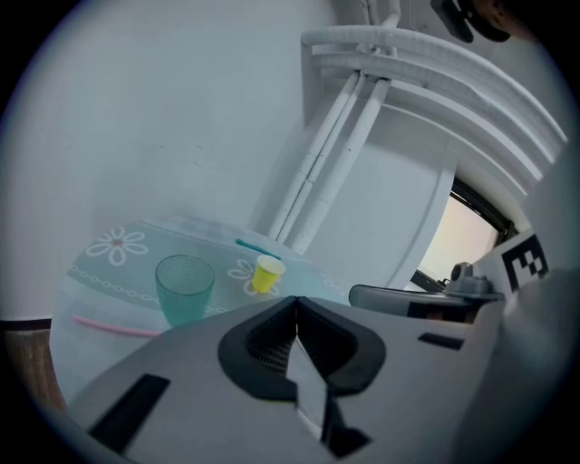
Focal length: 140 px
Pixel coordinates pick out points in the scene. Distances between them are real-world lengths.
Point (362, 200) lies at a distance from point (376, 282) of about 19.8 inches.
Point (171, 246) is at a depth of 11.5 inches.
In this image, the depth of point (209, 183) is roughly 24.3 inches.
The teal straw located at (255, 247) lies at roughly 20.6 inches from the camera.
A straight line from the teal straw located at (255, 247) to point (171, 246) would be 11.4 inches long.
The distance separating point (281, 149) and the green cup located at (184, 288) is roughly 38.8 inches.
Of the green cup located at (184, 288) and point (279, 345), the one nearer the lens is point (279, 345).
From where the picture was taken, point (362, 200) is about 30.0 inches away.
